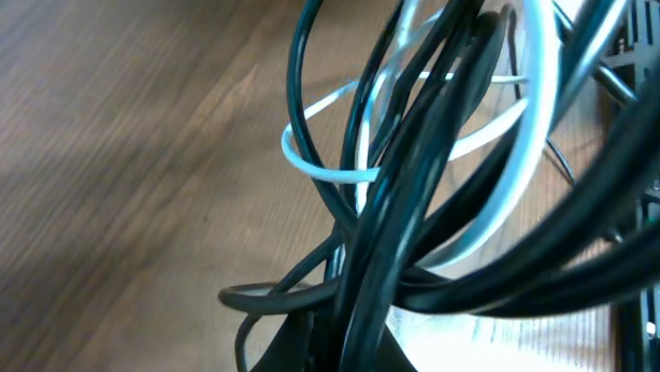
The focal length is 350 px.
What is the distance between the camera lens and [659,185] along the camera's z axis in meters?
0.335

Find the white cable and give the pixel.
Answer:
[311, 166]

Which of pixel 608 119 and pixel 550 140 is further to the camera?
pixel 608 119

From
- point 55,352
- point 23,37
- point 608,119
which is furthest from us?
point 608,119

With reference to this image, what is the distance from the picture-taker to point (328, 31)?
1.218ft

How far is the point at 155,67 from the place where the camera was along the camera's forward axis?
1.062 ft

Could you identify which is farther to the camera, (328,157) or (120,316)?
(328,157)

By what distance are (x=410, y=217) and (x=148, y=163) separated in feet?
0.913

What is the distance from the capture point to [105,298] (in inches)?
9.82

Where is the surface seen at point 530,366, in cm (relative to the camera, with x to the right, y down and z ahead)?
(16.3, 14.7, 27.8)

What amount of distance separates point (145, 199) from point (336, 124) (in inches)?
6.94

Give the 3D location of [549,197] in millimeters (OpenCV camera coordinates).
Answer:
(218, 11, 340)

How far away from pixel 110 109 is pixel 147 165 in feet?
0.210

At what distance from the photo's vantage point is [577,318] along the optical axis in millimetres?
298

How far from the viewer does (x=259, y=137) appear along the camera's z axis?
314mm

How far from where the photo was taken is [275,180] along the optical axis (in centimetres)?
30.2

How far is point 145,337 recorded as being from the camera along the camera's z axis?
0.803 ft

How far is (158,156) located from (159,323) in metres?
0.132
